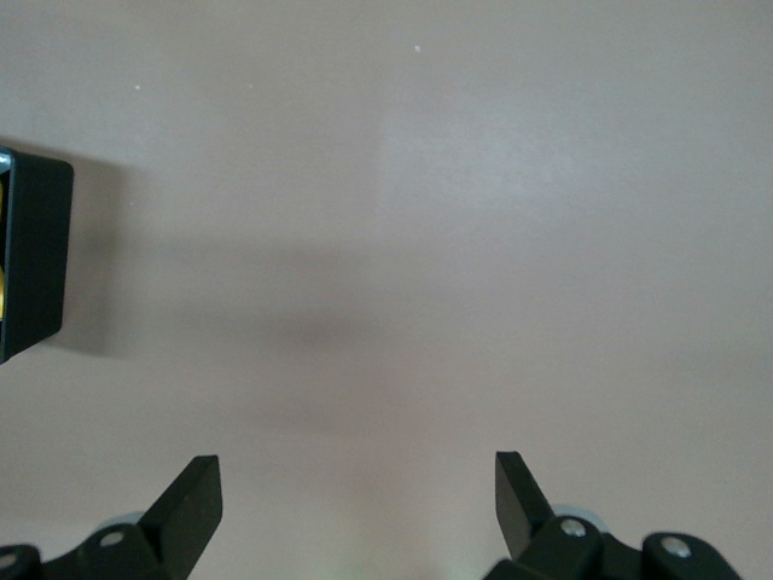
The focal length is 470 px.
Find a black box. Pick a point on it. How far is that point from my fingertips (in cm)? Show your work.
Where the fingertips would meet: at (358, 462), depth ≈ 16.4 cm
Black box: at (36, 181), depth ≈ 50.6 cm
Ahead = object depth - fingertip depth = 50.6 - 16.4 = 34.2 cm
Right of the fingertips ≈ -37.5 cm
Down from the fingertips ≈ -18.0 cm
Total distance = √(ahead² + right² + down²) = √(34.2² + (-37.5)² + (-18.0)²) = 53.9 cm
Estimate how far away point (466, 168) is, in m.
0.552
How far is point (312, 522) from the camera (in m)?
0.651
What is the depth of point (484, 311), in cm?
58.5
